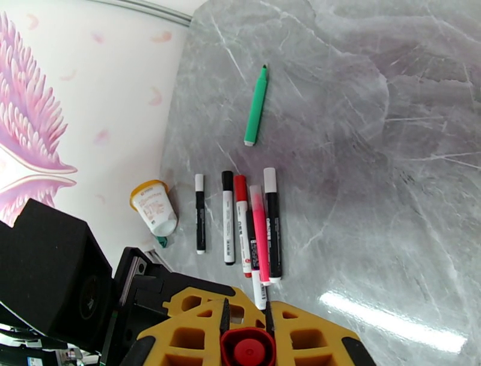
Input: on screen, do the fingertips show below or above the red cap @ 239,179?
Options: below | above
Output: below
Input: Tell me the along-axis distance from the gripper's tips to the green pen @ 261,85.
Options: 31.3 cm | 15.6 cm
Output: 31.3 cm
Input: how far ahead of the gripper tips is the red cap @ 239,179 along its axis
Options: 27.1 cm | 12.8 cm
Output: 27.1 cm
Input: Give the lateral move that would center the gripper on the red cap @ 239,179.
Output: Left by 1.3 cm.
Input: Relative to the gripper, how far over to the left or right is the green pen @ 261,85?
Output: Right by 1.8 cm.
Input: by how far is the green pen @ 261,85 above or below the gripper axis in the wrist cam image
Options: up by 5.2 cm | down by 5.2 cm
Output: up by 5.2 cm
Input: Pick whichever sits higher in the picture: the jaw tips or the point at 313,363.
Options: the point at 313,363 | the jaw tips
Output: the jaw tips
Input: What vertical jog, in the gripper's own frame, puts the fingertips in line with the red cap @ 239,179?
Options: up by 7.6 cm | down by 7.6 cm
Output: down by 7.6 cm
